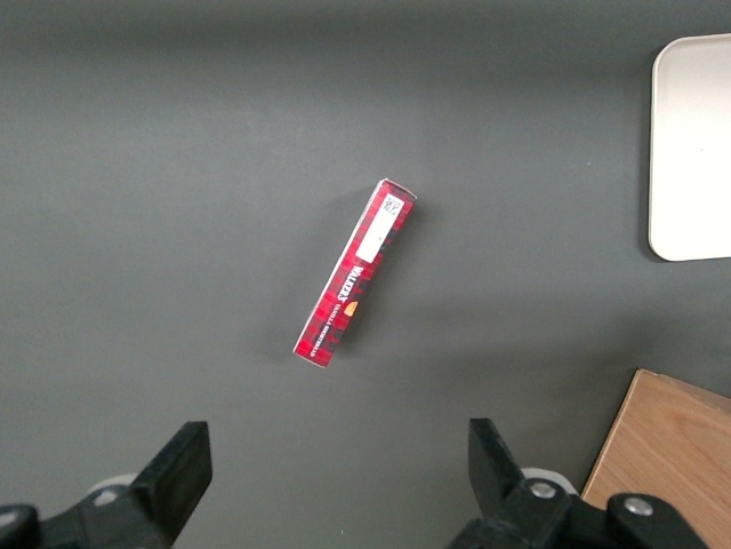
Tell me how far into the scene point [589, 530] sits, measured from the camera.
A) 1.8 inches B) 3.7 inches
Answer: B
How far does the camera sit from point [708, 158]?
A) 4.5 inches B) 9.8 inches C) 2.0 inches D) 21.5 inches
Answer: D
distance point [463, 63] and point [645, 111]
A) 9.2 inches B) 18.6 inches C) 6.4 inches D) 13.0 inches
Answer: A
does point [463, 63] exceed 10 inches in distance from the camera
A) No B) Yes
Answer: B
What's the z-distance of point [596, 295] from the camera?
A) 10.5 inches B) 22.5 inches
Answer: B
